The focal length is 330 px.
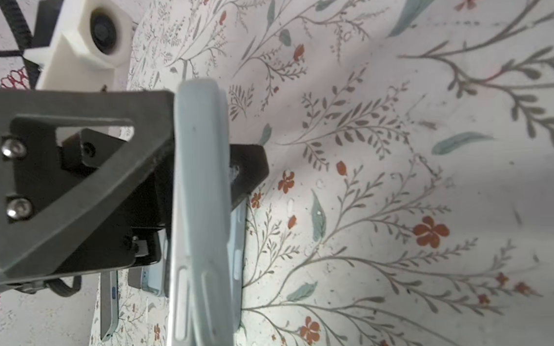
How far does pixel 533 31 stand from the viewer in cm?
15.2

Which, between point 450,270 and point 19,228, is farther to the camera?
point 450,270

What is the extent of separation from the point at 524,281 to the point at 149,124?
5.65 inches

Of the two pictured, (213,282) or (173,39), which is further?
(173,39)

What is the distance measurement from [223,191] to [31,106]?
0.272 feet

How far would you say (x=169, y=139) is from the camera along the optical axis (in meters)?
0.10

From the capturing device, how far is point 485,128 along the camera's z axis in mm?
155

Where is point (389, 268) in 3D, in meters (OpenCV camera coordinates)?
(0.054, 0.045, 0.171)

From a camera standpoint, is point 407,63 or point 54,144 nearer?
point 54,144

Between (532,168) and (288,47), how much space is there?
0.18m

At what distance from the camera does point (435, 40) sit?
18.3 cm

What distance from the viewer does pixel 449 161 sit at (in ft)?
0.54

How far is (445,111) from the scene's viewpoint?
6.67 inches

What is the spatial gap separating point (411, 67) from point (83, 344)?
0.78 m

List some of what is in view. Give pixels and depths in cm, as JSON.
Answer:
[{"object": "phone case", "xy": [198, 223], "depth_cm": 7.7}]

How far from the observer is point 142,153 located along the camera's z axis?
100mm

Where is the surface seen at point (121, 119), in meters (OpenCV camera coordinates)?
(-0.052, -0.016, 0.103)

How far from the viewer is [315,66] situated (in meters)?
0.25
